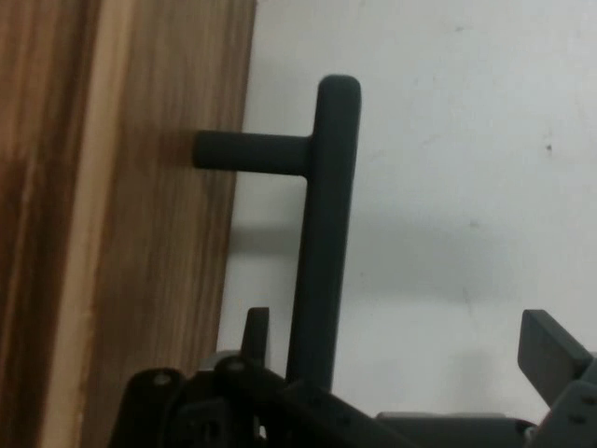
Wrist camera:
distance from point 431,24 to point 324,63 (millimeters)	51
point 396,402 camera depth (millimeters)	248
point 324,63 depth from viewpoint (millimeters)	265
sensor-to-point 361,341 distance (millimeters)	253
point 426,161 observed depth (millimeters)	252
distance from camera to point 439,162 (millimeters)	251
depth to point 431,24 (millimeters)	256
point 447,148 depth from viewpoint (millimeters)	251
